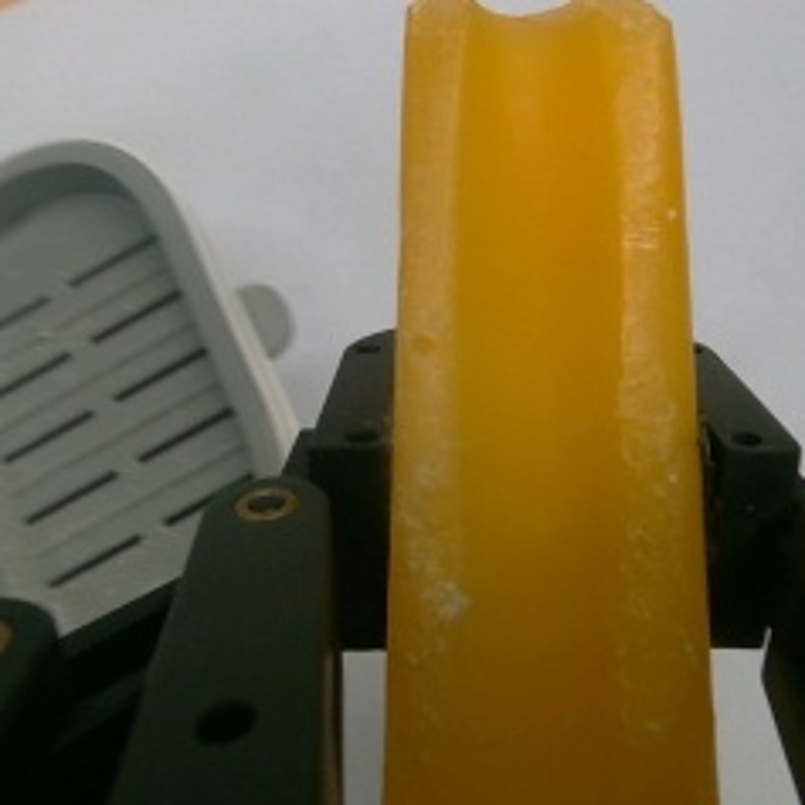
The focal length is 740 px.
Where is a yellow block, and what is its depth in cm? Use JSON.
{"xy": [548, 721], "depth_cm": 7.1}
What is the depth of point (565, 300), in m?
0.081
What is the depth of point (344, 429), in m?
0.086
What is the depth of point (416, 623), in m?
0.074
